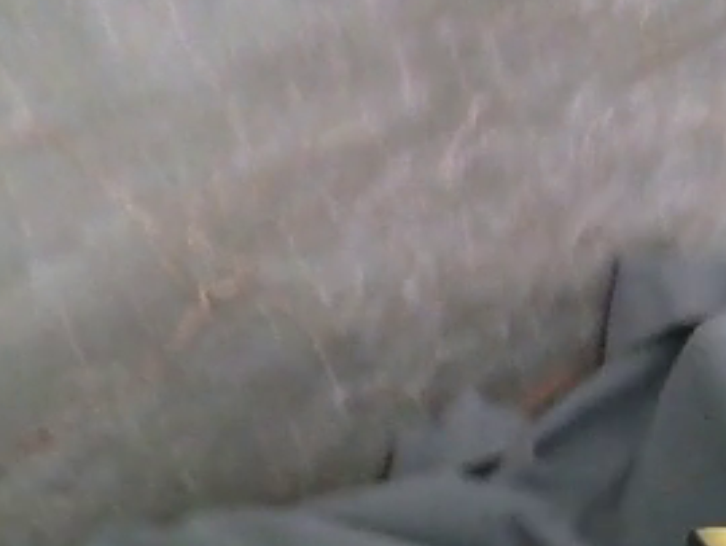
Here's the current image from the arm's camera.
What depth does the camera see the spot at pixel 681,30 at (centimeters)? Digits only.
38.0
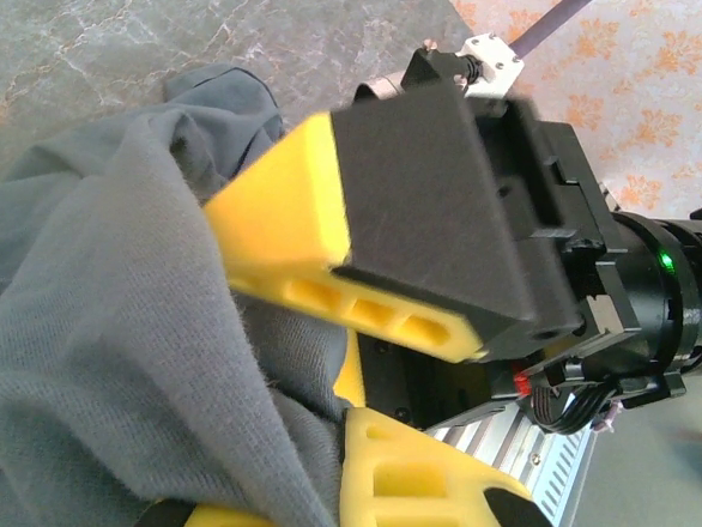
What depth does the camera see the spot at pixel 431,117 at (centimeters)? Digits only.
10.0
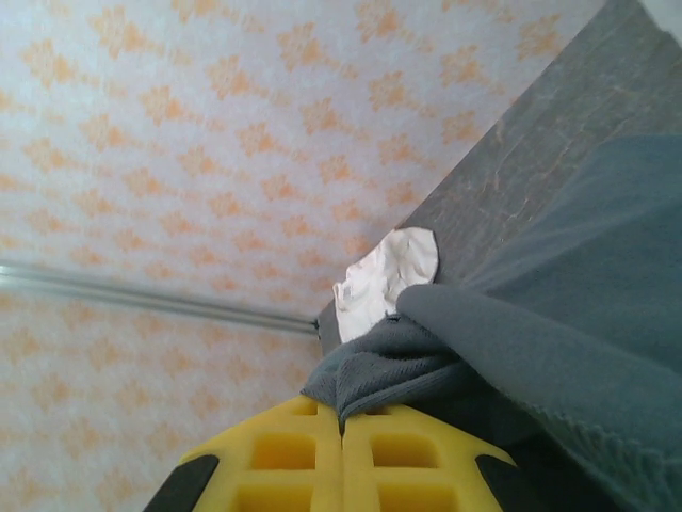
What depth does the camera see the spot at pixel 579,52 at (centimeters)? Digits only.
48.4
